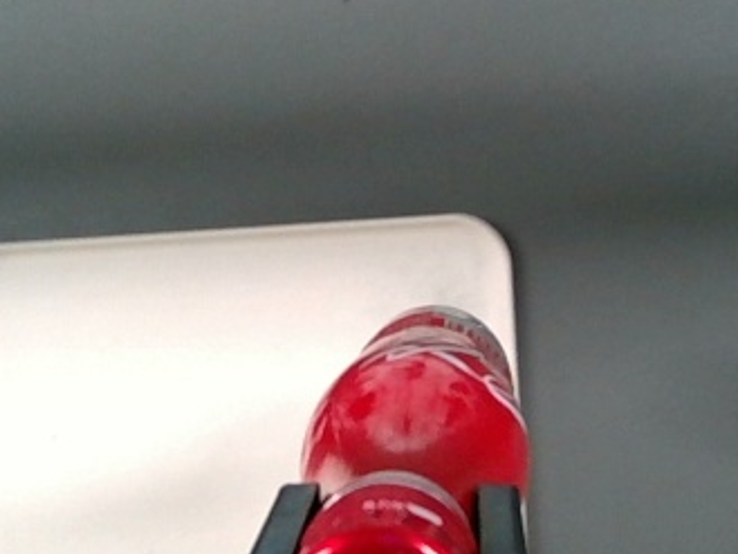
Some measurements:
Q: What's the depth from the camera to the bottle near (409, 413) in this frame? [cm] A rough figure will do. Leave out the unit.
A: 17
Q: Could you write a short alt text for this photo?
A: A red bottle between two dark gripper fingers, with a flat white panel on a grey surface behind it.
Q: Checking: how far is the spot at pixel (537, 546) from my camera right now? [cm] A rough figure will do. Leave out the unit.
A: 52
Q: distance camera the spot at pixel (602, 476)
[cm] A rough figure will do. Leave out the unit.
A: 51
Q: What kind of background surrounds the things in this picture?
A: A plain dark grey surface
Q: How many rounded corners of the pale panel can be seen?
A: Just one rounded corner of it can be seen.
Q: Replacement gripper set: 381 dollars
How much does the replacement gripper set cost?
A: 381 dollars
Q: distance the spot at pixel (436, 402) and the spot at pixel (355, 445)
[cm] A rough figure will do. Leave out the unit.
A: 2
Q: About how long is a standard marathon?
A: A standard marathon is about 42.2 kilometres long.
